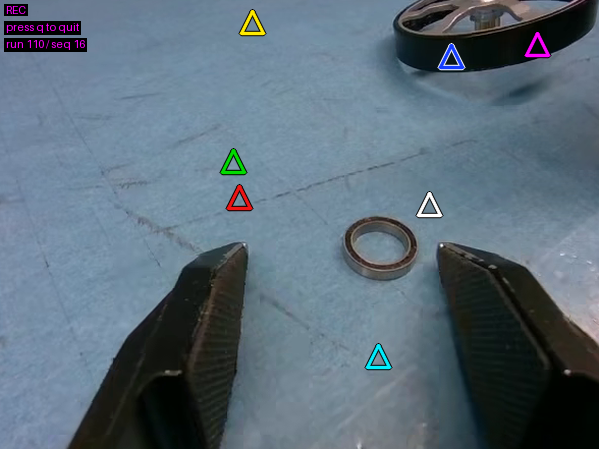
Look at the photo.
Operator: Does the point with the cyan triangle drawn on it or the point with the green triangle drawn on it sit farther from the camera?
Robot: That's the point with the green triangle drawn on it.
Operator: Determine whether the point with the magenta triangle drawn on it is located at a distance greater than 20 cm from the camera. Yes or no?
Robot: no
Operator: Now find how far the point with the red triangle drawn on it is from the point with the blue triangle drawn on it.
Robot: Approximately 10.6 cm.
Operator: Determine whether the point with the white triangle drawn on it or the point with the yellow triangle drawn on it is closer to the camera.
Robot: It looks like the point with the white triangle drawn on it is nearer.
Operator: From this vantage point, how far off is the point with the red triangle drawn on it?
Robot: Close to 12.9 cm.
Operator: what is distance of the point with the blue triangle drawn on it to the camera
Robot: Looks like 16.0 cm.
